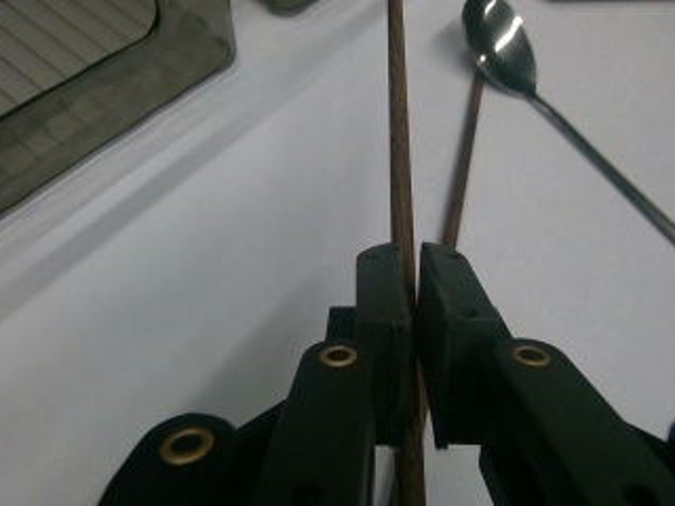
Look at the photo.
depth to the point at <60, 405>:
0.134 m
the point at <268, 41> distance from viewpoint:
0.209 m
point-to-point distance the point at <268, 41>–the point at <60, 405>:
0.165 m
range to the point at <555, 268>:
0.165 m
farther from lens, the point at <500, 203> or the point at <296, 313>:
The point at <500, 203>
